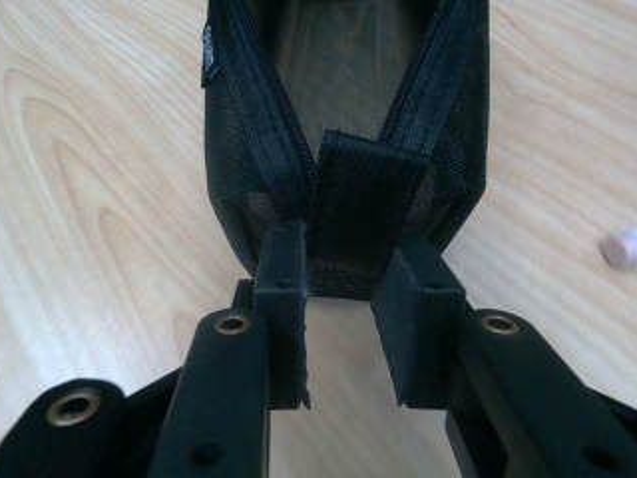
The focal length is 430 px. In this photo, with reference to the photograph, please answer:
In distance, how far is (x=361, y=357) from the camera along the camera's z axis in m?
0.14

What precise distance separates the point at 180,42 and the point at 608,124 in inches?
8.27

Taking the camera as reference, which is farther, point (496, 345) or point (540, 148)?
point (540, 148)

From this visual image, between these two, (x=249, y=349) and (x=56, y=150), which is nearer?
(x=249, y=349)

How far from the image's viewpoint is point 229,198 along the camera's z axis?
88mm

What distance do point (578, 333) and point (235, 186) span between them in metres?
0.12

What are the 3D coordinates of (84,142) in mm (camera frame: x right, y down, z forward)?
(-106, -44, 190)

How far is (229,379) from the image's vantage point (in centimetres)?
5.9

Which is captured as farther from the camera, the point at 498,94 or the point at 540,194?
the point at 498,94

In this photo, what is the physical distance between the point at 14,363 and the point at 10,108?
133mm

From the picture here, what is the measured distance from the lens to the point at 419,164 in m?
0.08

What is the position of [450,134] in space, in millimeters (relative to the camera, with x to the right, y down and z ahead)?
(27, -21, 90)

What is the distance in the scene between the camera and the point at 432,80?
88 millimetres

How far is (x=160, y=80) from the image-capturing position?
21.2 cm

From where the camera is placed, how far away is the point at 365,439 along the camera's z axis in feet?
0.41

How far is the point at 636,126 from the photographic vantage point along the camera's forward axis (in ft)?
0.63

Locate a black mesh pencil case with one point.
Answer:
[345,98]

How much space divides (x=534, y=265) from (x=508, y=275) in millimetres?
11
